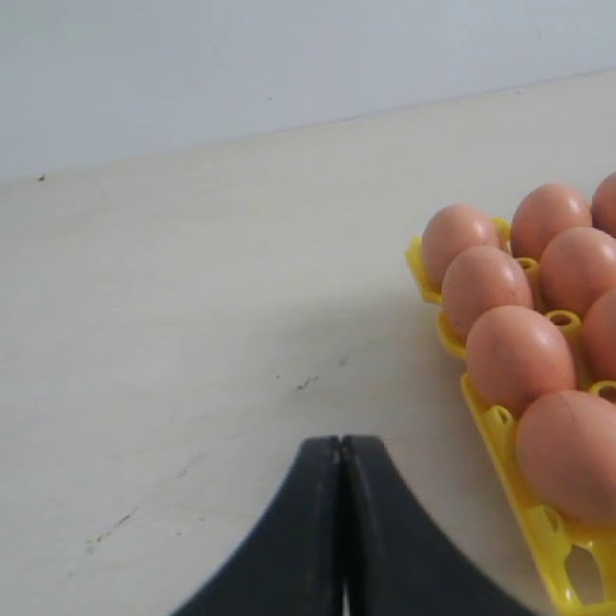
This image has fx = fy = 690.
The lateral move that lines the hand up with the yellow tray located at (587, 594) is 8.9 cm right.
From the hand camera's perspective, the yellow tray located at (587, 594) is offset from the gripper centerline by 11.2 cm down.
